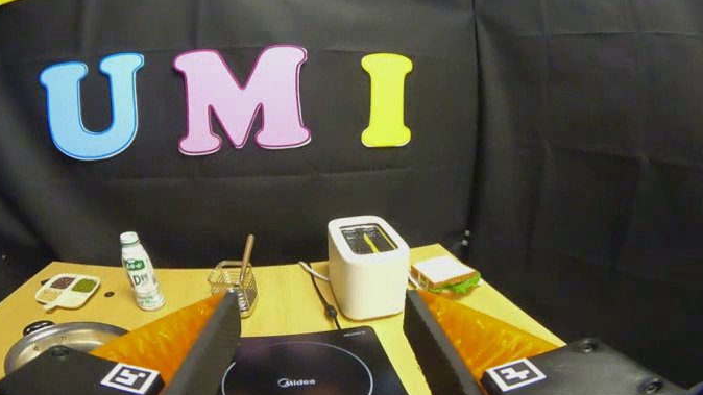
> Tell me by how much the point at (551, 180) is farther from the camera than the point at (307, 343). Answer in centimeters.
around 40.5 cm
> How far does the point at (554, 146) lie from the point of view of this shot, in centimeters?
around 86.3 cm
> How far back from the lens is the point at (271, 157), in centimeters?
around 91.9 cm
